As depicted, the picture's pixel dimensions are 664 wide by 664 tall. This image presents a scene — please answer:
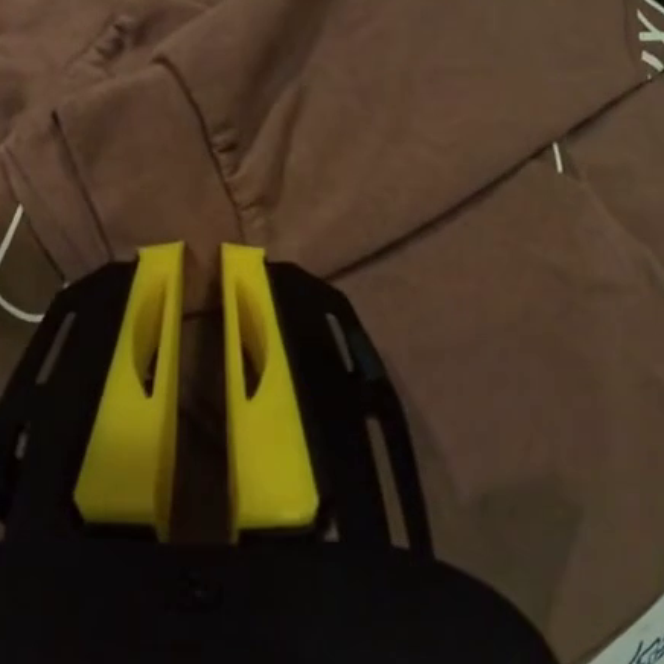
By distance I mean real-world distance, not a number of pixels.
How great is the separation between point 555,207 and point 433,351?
0.516ft

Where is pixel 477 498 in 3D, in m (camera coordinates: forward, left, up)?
(0.266, -0.096, -0.105)

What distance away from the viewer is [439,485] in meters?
0.26

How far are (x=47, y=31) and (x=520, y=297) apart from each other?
0.39 meters

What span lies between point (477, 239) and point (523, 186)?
0.07 metres

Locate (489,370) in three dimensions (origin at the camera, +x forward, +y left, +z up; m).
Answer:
(0.275, -0.102, -0.026)

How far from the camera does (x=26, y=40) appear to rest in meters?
0.20

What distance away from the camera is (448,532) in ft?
0.85

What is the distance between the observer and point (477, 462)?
26.7 cm

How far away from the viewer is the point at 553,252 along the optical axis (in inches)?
11.91

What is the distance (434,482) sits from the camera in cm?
25.7

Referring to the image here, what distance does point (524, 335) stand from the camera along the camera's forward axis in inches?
11.24

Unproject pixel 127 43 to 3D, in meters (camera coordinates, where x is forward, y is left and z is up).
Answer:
(0.220, 0.129, 0.196)

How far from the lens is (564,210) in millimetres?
311

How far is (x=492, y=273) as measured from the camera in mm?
285
